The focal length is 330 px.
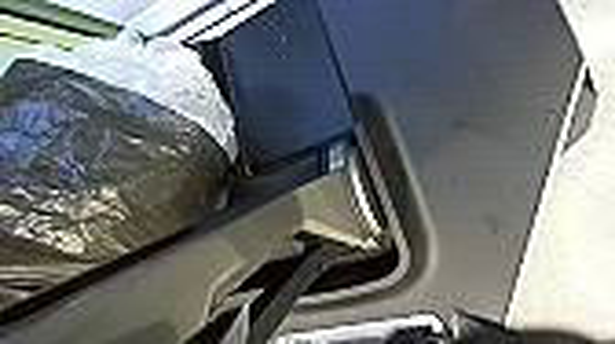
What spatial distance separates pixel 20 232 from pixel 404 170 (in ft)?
1.210

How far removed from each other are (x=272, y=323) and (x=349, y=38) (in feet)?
1.074

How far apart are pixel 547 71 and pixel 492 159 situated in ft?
0.324

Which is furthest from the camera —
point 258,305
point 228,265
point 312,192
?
point 312,192

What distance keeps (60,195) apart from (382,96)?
0.337 meters

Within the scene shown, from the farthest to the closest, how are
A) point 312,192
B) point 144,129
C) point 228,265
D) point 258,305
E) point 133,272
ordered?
point 144,129, point 312,192, point 258,305, point 228,265, point 133,272

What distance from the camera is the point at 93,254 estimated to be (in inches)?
11.84

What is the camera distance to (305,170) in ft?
1.100

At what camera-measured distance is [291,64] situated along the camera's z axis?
1.553 ft

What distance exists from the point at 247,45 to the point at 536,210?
17.00 inches

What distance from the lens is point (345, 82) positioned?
1.307ft

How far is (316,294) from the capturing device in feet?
1.319

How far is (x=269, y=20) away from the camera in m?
0.486

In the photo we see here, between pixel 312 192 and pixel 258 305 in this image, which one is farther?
pixel 312 192

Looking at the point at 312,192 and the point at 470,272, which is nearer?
the point at 312,192

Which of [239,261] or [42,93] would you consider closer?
[239,261]

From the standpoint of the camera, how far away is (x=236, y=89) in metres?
0.517

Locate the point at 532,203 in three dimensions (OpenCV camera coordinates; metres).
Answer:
(0.228, 0.032, 0.333)

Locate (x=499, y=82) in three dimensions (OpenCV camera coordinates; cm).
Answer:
(20.0, -9.3, 34.3)

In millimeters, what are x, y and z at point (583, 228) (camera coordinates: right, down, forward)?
(461, 95, 548)

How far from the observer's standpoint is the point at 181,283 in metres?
0.139

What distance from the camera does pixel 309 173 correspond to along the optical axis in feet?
1.080

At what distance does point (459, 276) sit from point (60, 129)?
16.82 inches
